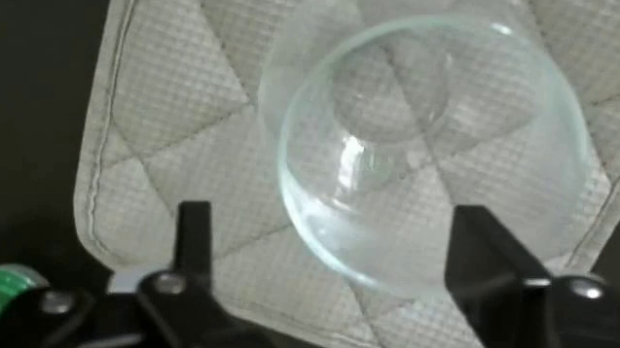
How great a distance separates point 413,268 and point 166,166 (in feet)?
0.361

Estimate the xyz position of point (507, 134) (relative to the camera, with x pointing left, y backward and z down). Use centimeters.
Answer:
(-7.3, -28.5, -1.5)

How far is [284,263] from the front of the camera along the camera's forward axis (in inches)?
12.04

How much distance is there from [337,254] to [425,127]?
0.201 feet

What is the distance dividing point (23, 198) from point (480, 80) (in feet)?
0.641

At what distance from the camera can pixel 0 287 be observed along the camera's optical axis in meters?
0.282

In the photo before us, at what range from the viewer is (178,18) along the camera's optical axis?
0.883ft

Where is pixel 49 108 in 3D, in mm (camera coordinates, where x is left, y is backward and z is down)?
(109, -287, -28)

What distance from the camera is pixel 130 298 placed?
4.77 inches

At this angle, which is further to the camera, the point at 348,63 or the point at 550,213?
the point at 550,213

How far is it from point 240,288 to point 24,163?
109 mm

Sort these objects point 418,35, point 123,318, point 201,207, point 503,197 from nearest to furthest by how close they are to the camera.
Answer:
point 123,318 < point 201,207 < point 418,35 < point 503,197

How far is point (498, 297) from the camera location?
14.9 centimetres

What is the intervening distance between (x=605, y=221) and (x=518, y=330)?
0.175m

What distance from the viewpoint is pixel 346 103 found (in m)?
0.277

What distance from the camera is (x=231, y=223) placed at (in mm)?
299

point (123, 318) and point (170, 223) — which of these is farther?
point (170, 223)

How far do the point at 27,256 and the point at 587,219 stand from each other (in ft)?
0.775

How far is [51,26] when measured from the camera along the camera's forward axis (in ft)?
0.903

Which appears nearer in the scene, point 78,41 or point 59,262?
point 78,41

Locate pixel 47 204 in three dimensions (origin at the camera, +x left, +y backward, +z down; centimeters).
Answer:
(11.6, -30.3, 1.4)

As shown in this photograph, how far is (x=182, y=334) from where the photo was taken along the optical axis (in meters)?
0.105

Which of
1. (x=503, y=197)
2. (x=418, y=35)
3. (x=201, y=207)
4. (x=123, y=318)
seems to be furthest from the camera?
(x=503, y=197)
